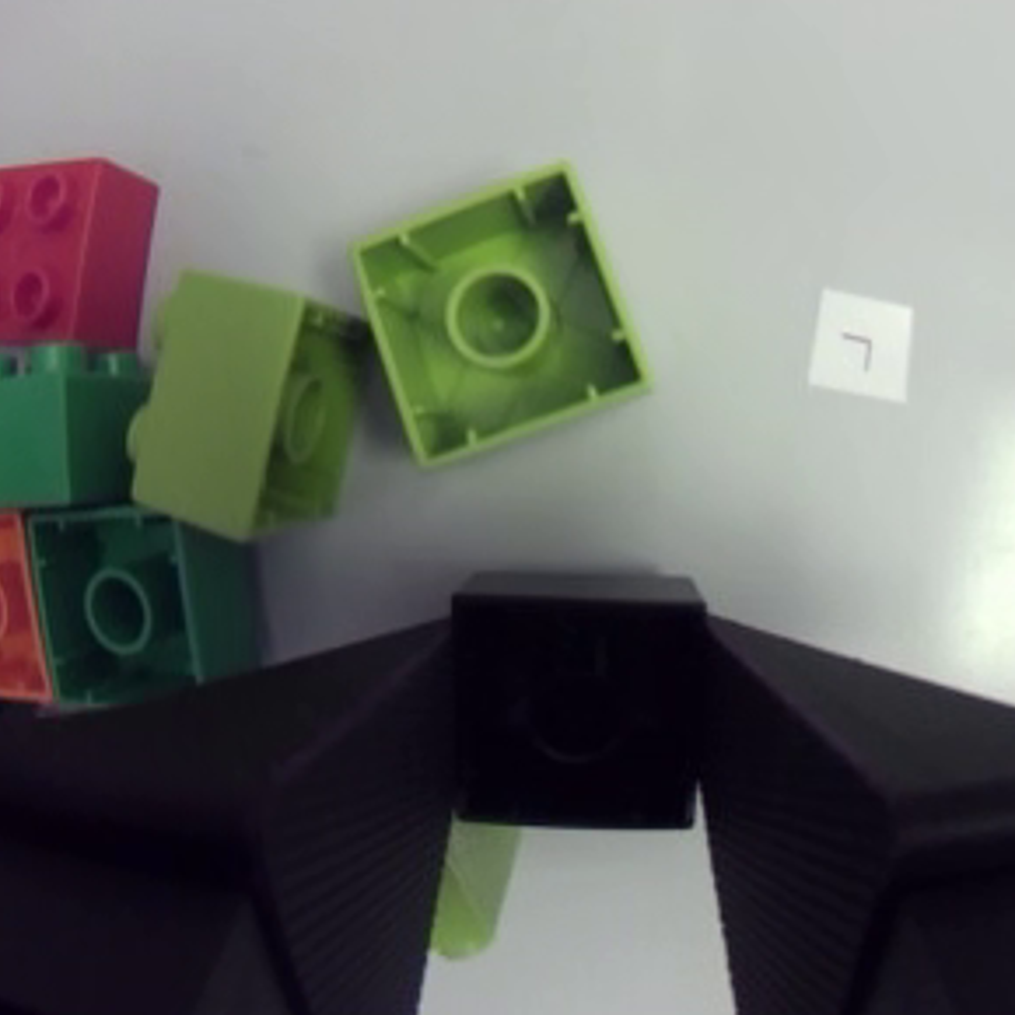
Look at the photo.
the light green brick at x=498, y=309 width	3 cm
the light green brick at x=498, y=309 observed depth	10 cm
depth reading for the black brick at x=579, y=694	10 cm
